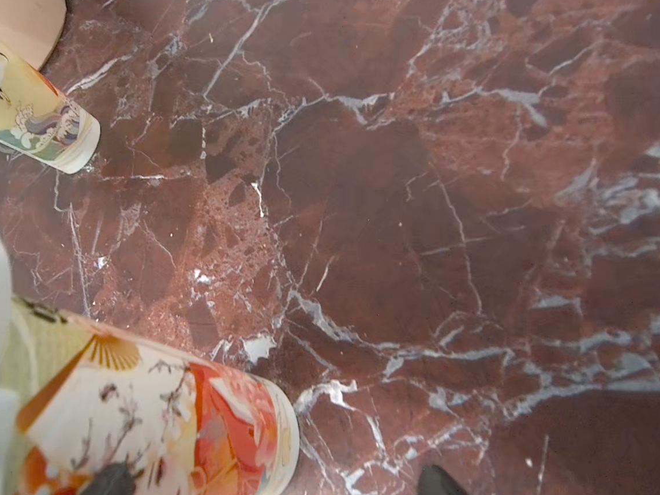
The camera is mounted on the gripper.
In the comparison between the surface at (496, 471) and the surface at (177, 282), the closer to the camera is the surface at (496, 471).
In this image, the depth of the surface at (493, 415) is roughly 169 millimetres.
Between the surface at (495, 224) and the surface at (177, 282), the distance is 195 millimetres.
